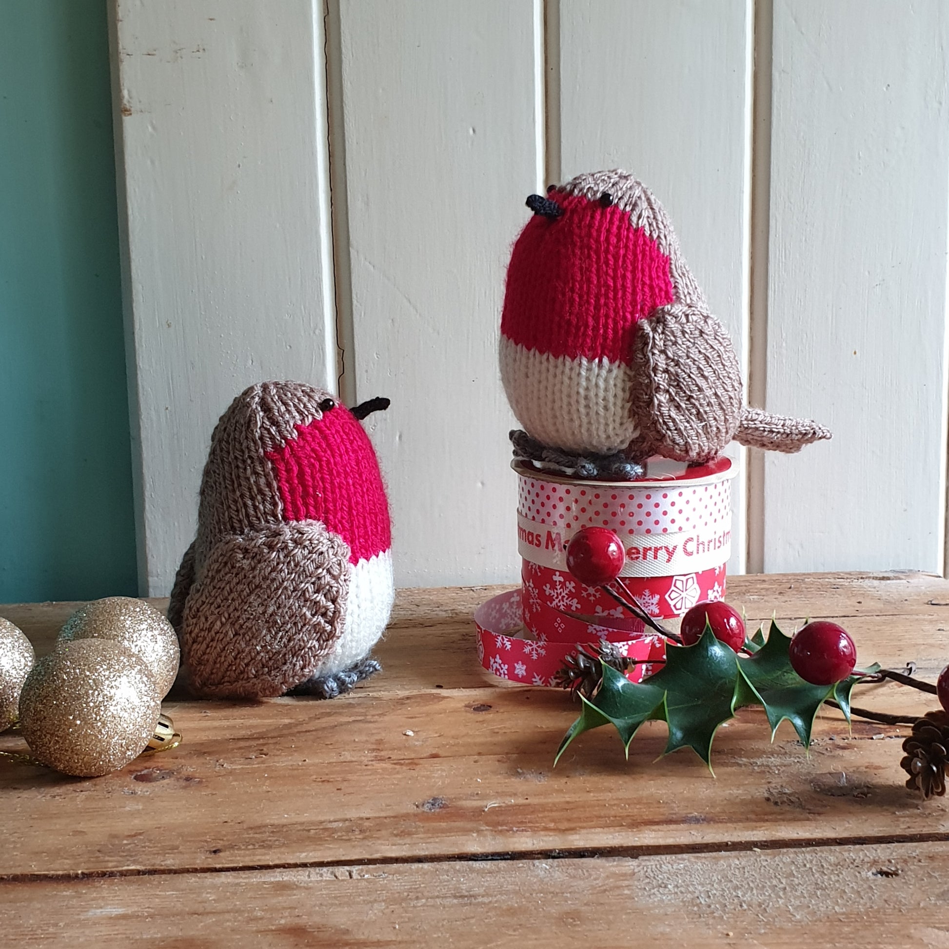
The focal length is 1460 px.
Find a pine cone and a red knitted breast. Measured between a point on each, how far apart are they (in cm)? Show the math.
Pine cone: pixel (589, 668), depth: about 51.2 cm
Red knitted breast: pixel (583, 283), depth: about 53.9 cm
Gap across the image: about 13.9 cm
Depth gap = 53.9 - 51.2 = 2.7 cm
Total distance = sqrt(gap across the image^2 + depth gap^2) = sqrt(13.9^2 + 2.7^2) = 14.2 cm
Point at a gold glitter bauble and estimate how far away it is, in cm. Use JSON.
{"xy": [88, 707], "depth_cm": 47.6}
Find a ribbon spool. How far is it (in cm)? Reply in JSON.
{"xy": [651, 568], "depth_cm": 56.0}
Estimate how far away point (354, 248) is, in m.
0.667
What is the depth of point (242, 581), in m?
0.536
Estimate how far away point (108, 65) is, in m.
0.652
